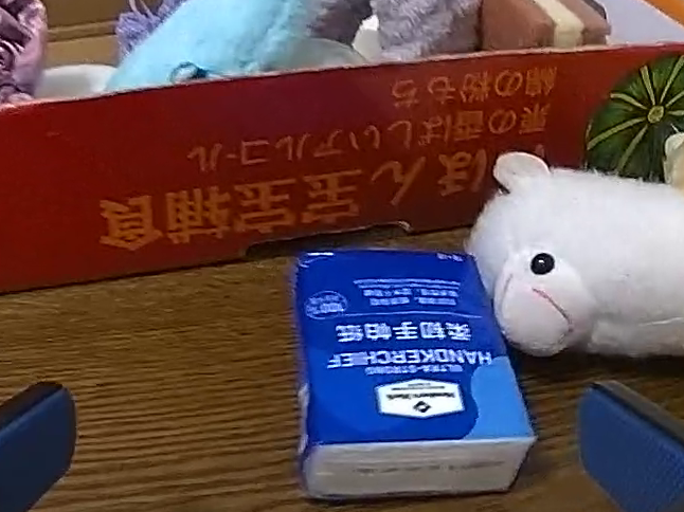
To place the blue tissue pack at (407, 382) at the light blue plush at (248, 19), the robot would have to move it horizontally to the left in the image.
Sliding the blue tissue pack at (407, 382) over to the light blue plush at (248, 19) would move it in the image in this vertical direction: up.
